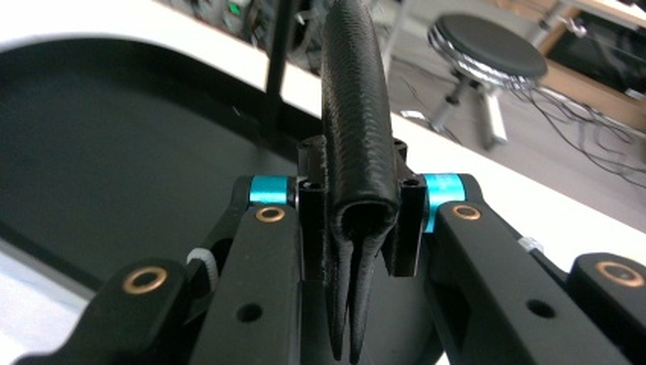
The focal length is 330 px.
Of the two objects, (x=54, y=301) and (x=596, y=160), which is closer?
(x=54, y=301)

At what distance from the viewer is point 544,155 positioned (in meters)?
1.570

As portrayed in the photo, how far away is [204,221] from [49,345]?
83 millimetres

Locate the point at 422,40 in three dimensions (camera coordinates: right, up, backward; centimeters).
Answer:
(62.5, 88.6, -205.5)

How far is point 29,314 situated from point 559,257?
332mm

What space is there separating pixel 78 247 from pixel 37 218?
27 mm

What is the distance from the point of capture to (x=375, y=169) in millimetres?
76

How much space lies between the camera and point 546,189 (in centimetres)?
32.6

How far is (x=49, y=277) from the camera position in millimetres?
150

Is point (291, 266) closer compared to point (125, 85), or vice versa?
point (291, 266)

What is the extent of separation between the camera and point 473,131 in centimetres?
154.2

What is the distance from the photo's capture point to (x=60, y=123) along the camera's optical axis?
0.667 ft

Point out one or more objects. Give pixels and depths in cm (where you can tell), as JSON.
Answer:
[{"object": "folded strap", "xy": [358, 114]}, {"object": "tray", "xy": [115, 152], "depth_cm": 20.1}]

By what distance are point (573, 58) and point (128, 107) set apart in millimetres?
2472

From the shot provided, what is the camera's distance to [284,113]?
0.233 metres

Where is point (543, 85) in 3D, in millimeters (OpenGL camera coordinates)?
(1408, 616, -2098)

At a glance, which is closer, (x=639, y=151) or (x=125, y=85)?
(x=125, y=85)

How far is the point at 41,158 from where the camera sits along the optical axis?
0.186 metres
